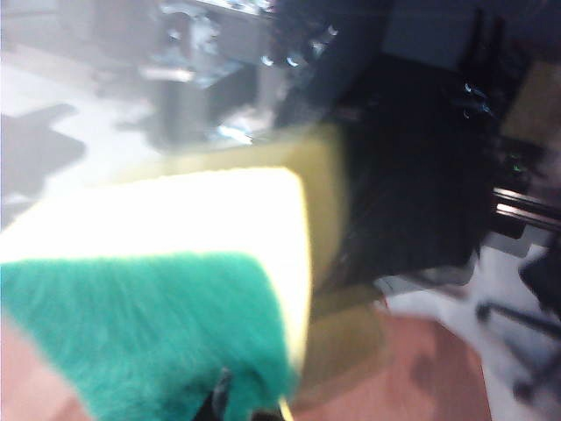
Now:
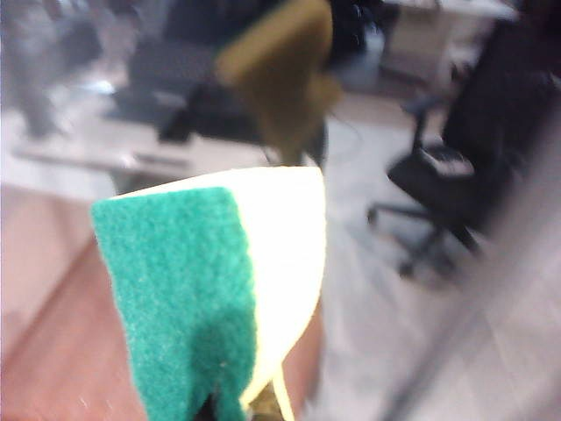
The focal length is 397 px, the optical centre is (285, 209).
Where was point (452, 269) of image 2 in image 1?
out of view
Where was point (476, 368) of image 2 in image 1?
out of view
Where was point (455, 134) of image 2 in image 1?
out of view
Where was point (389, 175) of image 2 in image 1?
[522, 275]
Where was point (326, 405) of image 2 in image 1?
out of view
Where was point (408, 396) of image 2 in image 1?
out of view
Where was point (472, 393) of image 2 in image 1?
out of view
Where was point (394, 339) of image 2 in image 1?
out of view
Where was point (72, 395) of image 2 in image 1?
out of view
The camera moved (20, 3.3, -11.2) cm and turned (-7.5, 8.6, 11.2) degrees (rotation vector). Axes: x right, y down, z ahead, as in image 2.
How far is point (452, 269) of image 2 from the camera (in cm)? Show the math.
Match in image 1: out of view, so can't triangulate
Depth by eye ≈ 183.6 cm
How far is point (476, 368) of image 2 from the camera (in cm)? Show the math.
Match in image 1: out of view, so can't triangulate
Depth by eye ≈ 147.3 cm
